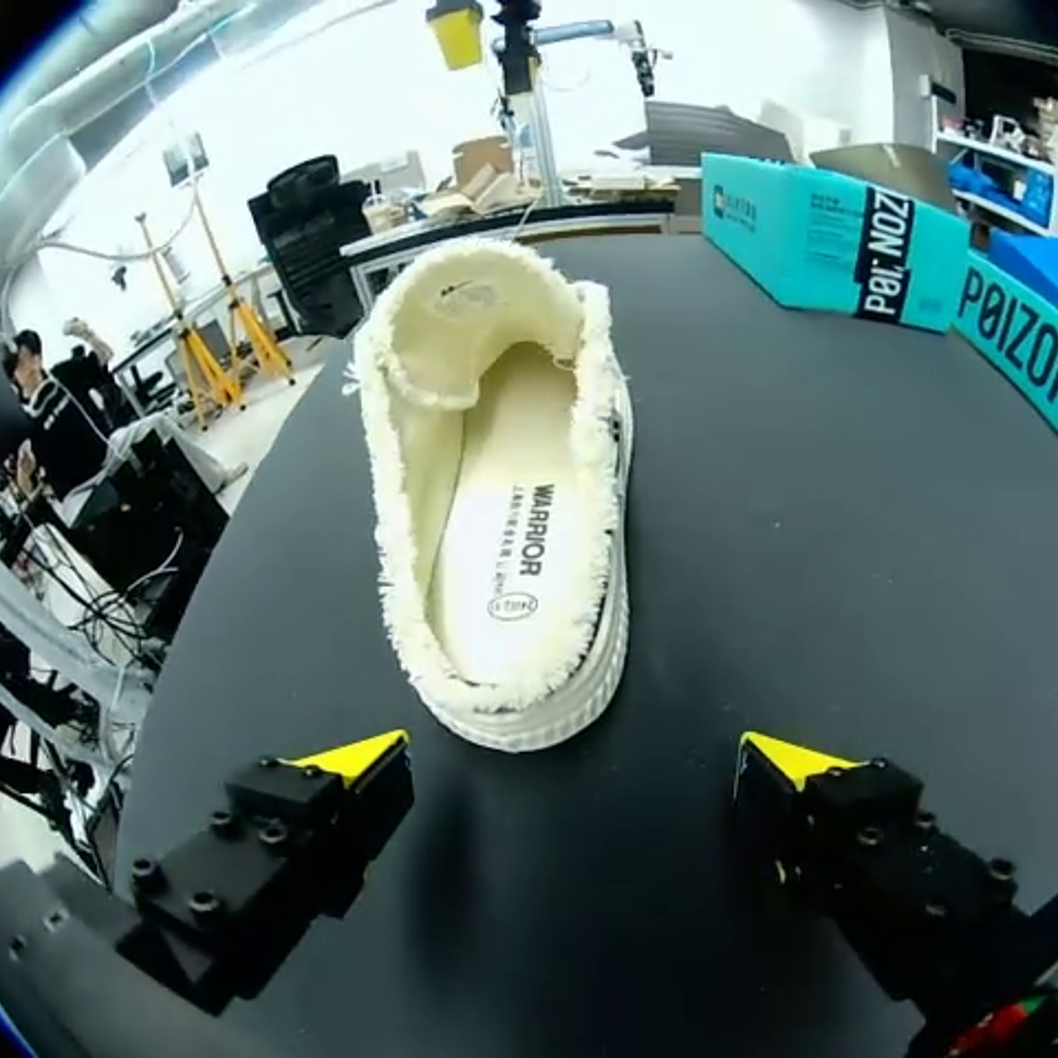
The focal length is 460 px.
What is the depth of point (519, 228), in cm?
106.3
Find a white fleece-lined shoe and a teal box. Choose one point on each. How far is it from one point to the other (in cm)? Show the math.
White fleece-lined shoe: at (497, 402), depth ≈ 20.7 cm
Teal box: at (829, 241), depth ≈ 29.3 cm
Offset in the image plane ≈ 34.5 cm
Depth offset = 29.3 - 20.7 = 8.6 cm
Total distance = sqrt(offset in the image plane^2 + depth offset^2) = sqrt(34.5^2 + 8.6^2) = 35.6 cm
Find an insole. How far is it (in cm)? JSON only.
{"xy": [505, 589], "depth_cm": 15.9}
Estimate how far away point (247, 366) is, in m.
2.517
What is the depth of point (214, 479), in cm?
170.0
